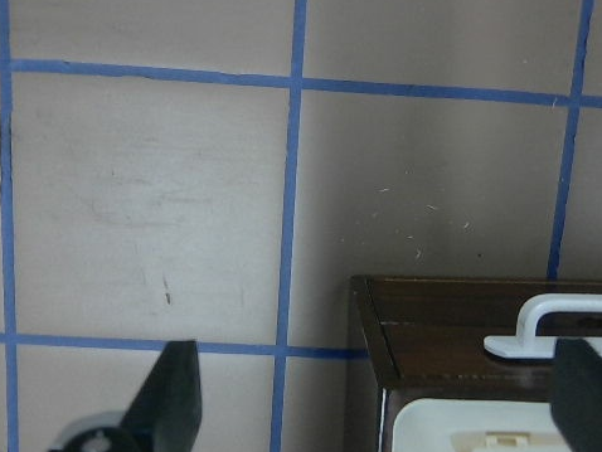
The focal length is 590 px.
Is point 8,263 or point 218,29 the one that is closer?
point 218,29

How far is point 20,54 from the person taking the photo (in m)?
0.492

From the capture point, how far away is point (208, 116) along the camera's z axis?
0.498 metres

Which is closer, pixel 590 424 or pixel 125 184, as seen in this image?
pixel 590 424

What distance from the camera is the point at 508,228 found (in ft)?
1.682

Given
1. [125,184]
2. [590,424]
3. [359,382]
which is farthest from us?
[125,184]

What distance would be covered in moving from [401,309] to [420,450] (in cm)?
16.5

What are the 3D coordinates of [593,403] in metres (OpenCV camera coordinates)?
(0.060, 0.036, 0.119)

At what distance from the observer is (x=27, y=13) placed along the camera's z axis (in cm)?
48.5

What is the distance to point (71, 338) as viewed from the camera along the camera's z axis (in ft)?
1.773

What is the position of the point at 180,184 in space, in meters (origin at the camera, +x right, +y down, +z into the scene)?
(-0.103, -0.036, 0.511)

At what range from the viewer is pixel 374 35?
18.98 inches

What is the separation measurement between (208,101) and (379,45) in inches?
5.93

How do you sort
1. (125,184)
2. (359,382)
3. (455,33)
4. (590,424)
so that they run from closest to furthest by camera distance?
(590,424)
(359,382)
(455,33)
(125,184)

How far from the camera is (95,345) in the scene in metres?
0.541

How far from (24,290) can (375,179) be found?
0.322m

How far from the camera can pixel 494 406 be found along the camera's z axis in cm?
31.3

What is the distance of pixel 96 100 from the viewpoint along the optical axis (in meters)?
0.498

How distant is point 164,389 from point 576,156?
0.472 m

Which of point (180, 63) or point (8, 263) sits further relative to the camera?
point (8, 263)

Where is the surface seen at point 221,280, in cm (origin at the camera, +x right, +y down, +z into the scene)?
(-7.0, 4.8, 52.7)

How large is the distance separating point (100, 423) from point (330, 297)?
242 millimetres

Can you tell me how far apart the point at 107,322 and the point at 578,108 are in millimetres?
453
